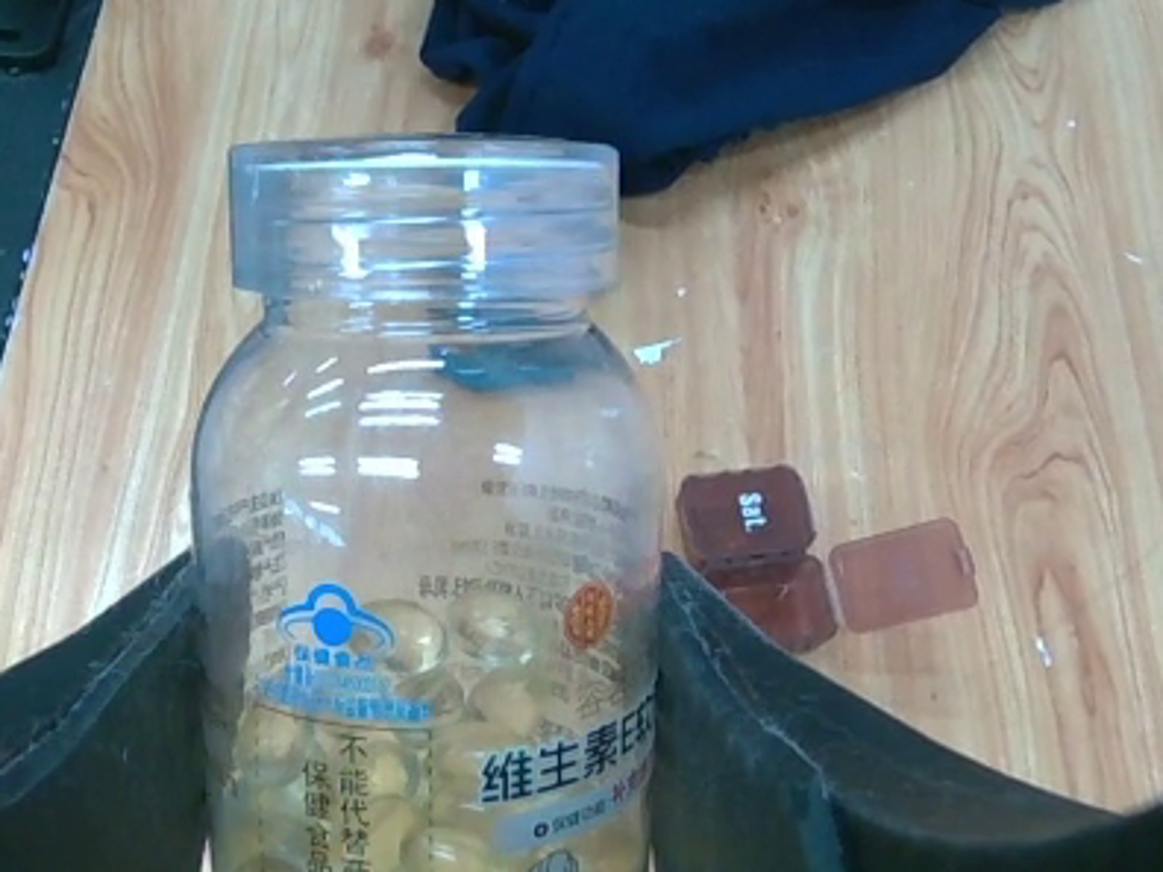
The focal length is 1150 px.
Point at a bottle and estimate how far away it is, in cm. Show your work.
Position in the image: (430, 474)
Opposite edges: (207, 618), (653, 618)
Size in pixels = 653 - 207 = 446 px
Actual size ≈ 4.4 cm
Depth = focal length × actual size / size in pixels = 1150 × 4.4 / 446 = 11.3 cm
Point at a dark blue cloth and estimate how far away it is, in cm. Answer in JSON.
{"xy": [615, 10], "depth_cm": 39.1}
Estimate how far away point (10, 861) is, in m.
0.078
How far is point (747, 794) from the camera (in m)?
0.084
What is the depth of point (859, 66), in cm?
43.4
